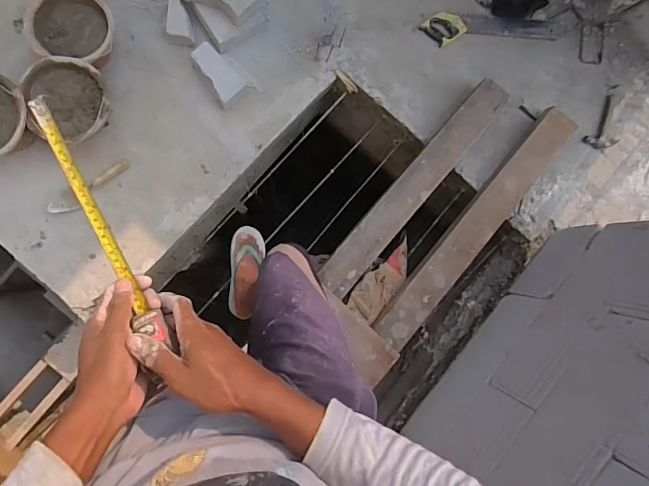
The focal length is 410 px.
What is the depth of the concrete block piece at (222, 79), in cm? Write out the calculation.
Opposite edges: (197, 46), (237, 99)
Physical size ≈ 22.3 cm
Apparent size = sqrt((237 - 197)^2 + (99 - 46)^2) = 66 px
Distance = focal length * physical size / apparent size = 410 * 22.3 / 66 = 138.5 cm
